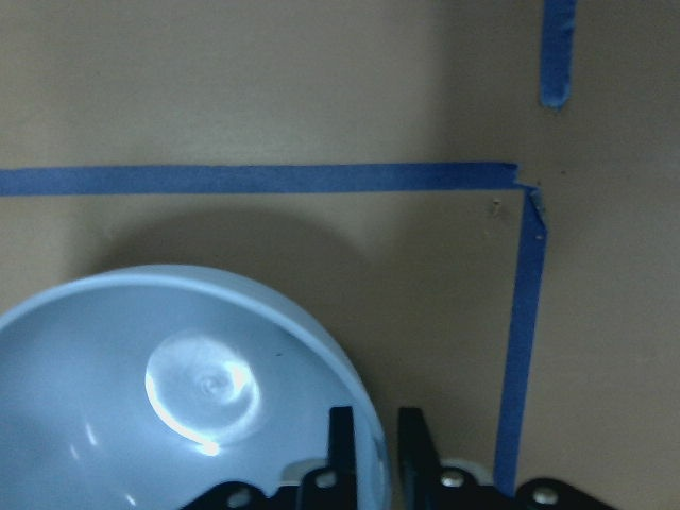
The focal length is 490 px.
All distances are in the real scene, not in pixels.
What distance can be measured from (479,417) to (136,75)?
0.595 feet

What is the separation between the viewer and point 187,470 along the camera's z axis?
195 millimetres

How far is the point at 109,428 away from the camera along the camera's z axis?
0.186m

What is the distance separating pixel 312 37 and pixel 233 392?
0.131 m

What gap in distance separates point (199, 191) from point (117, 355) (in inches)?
2.60

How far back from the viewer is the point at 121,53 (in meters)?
0.160

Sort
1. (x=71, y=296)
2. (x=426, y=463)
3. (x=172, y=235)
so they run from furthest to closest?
(x=172, y=235) > (x=71, y=296) > (x=426, y=463)

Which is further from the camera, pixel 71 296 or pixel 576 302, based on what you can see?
pixel 576 302

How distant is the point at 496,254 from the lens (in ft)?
0.592

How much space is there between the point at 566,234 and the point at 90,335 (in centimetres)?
17.2

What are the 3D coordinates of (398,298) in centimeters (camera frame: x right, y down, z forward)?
(2.1, 1.7, 18.6)

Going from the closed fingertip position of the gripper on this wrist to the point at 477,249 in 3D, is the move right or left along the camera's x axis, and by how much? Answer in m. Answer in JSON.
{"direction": "right", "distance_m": 0.037}

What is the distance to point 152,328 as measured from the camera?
0.175m

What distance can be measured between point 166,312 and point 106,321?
0.020 meters

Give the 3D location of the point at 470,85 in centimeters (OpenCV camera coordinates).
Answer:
(4.1, -5.6, 16.2)

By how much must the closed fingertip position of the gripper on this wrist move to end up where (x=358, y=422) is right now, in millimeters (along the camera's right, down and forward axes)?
(-7, -1, 6)

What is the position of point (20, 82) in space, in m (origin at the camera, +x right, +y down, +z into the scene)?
(-0.108, -0.057, 0.163)

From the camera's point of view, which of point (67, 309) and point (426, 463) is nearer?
point (426, 463)

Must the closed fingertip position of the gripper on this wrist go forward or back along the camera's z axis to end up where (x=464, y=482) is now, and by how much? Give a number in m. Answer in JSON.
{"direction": "back", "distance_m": 0.048}

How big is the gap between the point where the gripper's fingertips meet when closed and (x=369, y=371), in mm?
38

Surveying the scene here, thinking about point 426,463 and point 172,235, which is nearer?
point 426,463

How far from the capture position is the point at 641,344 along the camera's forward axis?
192 mm

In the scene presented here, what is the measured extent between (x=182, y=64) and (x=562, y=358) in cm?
17.6

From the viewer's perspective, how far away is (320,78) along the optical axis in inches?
6.38

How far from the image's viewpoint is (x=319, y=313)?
189 mm

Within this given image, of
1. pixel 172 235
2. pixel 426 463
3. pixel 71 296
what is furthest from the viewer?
pixel 172 235

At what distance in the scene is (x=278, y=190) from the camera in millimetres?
173
